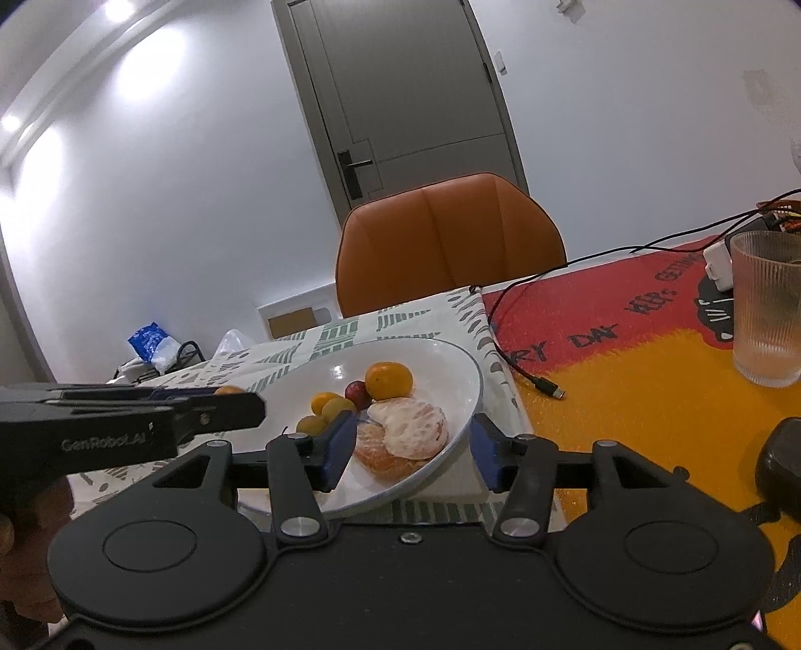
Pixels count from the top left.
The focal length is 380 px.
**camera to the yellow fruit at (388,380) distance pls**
approximately 28.8 centimeters

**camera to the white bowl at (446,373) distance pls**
approximately 28.6 centimeters

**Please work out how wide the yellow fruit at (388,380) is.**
approximately 3.8 centimeters

